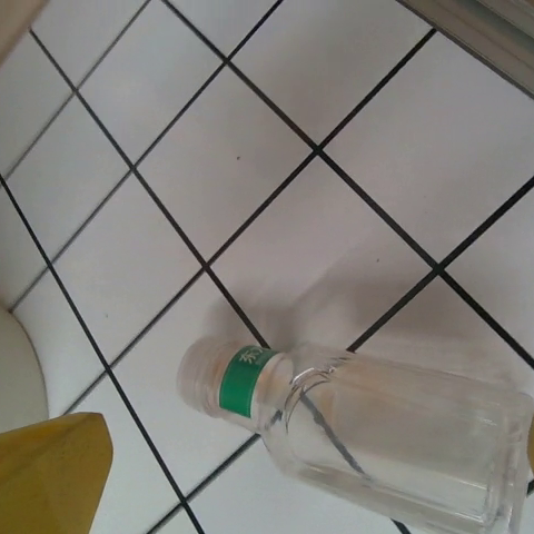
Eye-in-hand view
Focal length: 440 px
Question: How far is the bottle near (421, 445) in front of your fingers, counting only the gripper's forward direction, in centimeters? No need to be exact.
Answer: Approximately 5 centimeters

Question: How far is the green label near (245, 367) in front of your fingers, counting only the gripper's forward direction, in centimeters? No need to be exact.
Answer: Approximately 10 centimeters

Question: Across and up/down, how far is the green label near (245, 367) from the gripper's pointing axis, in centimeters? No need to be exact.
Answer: Left by 3 centimeters, then down by 6 centimeters

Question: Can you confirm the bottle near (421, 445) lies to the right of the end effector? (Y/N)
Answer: Y

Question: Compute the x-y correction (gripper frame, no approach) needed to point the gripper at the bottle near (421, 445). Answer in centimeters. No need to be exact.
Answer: Right by 4 centimeters, then down by 5 centimeters

